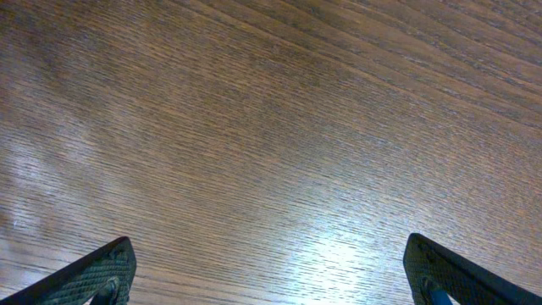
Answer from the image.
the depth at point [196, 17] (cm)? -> It's roughly 11.6 cm from the lens.
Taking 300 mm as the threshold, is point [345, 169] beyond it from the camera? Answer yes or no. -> No.
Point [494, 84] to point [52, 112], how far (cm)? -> Somewhere around 21.1 cm.
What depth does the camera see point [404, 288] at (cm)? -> Estimated at 17.3 cm.
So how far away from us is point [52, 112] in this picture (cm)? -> It's about 12.8 cm away.
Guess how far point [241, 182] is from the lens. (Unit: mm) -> That's 144 mm.
